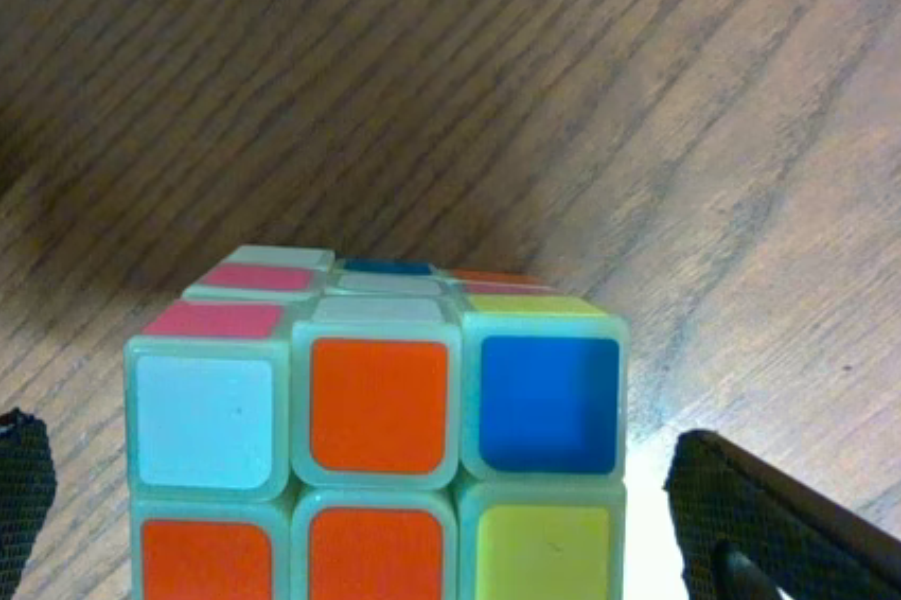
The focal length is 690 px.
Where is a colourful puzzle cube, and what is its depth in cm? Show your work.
Position in the image: (541, 533)
Endpoints: (461, 544), (622, 544)
Apparent size = 622 - 461 = 161 px
Real size ≈ 1.8 cm
Depth = focal length × real size / apparent size = 690 × 1.8 / 161 = 7.7 cm
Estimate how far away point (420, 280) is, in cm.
10.7
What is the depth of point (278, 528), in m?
0.08
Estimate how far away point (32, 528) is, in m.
0.09
